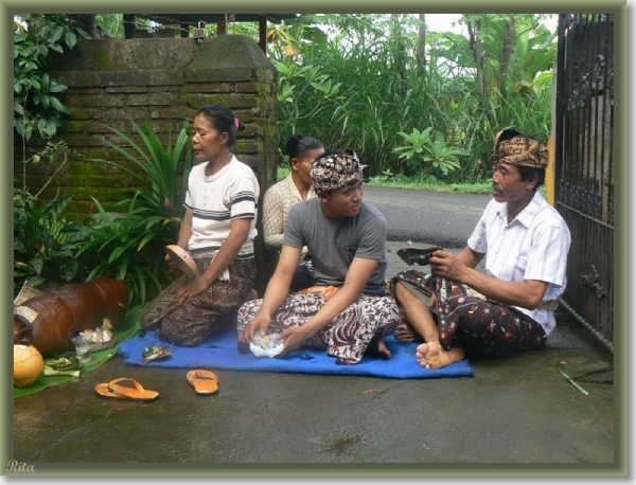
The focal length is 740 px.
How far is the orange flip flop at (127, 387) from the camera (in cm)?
373.6
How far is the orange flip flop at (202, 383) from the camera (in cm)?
387.5
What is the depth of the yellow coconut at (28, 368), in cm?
384.2
